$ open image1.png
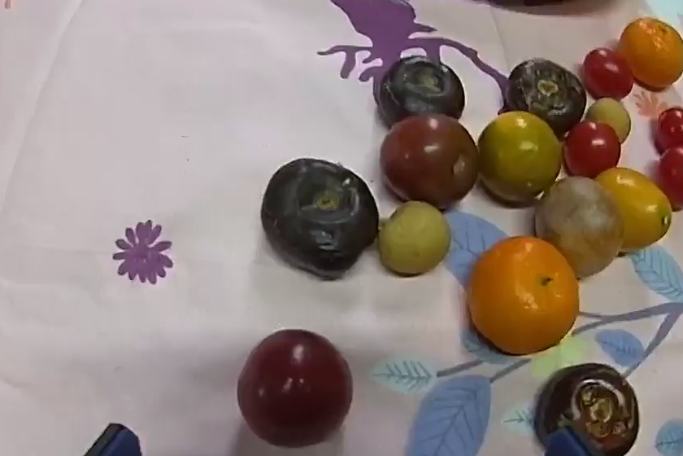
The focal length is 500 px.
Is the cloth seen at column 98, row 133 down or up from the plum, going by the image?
up
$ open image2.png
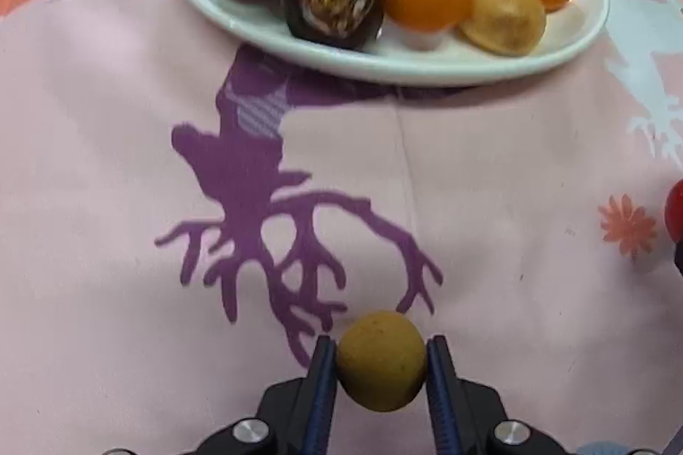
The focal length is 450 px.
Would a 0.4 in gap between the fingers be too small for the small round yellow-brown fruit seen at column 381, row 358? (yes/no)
yes
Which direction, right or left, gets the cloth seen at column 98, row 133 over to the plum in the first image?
right
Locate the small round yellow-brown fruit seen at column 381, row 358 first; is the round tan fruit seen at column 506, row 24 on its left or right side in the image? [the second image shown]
right
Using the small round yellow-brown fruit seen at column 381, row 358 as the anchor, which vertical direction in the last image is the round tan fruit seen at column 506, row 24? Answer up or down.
up
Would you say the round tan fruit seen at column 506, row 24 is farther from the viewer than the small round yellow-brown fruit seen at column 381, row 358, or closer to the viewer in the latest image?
farther
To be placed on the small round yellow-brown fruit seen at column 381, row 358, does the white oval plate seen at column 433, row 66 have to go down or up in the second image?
down
